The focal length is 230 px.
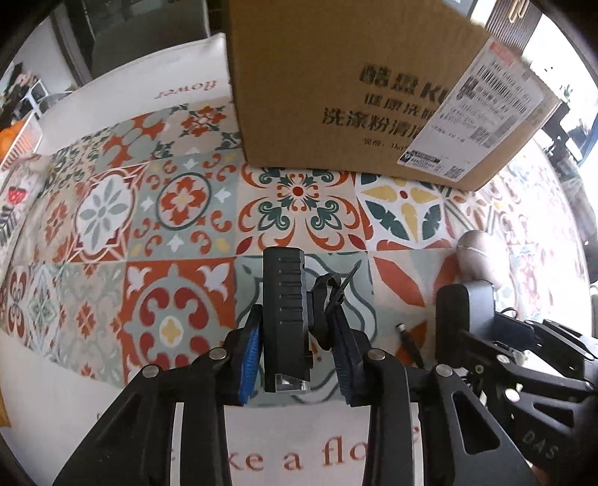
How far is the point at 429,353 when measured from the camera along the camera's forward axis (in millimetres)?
138

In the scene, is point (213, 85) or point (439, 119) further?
point (213, 85)

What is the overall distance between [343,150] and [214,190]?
0.335 feet

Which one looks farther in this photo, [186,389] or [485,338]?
[485,338]

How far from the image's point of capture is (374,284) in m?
0.152

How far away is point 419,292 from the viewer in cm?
15.3

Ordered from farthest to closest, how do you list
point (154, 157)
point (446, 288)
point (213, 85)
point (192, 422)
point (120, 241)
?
point (213, 85)
point (154, 157)
point (120, 241)
point (446, 288)
point (192, 422)

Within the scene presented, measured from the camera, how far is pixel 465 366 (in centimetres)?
8.4

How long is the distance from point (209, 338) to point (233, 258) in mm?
56

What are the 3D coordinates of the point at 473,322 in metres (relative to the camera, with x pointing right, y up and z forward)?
(0.101, -0.039, 0.098)

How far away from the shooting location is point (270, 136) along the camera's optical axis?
0.449ft

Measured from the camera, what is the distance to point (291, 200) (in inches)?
6.63

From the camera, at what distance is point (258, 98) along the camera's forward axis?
0.351ft

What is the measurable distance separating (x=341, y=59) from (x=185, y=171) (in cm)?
15.2

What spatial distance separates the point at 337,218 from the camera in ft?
0.547

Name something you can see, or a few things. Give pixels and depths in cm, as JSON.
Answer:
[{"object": "patterned desk", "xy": [112, 209], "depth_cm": 15.8}, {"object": "cardboard box", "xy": [359, 86], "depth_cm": 9.7}, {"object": "black ribbed block", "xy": [285, 299], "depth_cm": 10.4}, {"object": "small black clip", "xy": [329, 295], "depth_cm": 12.9}]

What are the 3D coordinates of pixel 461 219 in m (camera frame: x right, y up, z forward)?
(0.157, 0.033, 0.177)

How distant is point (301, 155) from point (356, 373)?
0.468 feet
